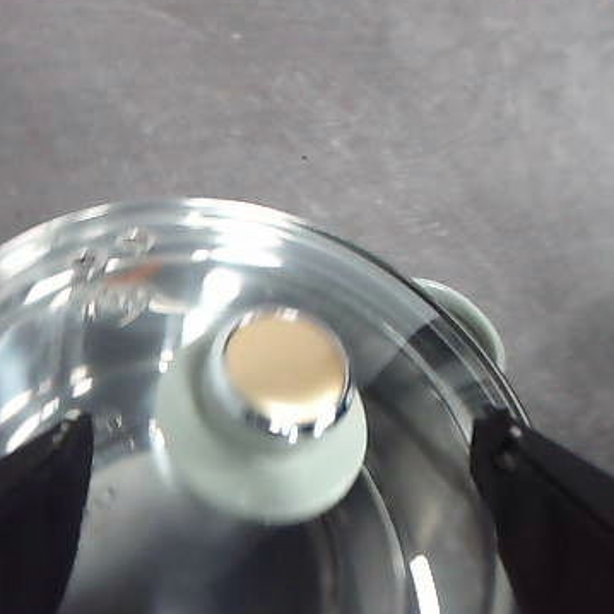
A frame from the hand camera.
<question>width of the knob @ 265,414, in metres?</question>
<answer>0.061</answer>
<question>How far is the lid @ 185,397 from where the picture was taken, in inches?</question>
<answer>9.8</answer>
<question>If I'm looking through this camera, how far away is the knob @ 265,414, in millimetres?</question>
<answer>224</answer>
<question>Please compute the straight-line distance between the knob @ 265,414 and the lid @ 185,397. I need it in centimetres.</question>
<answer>3.6</answer>
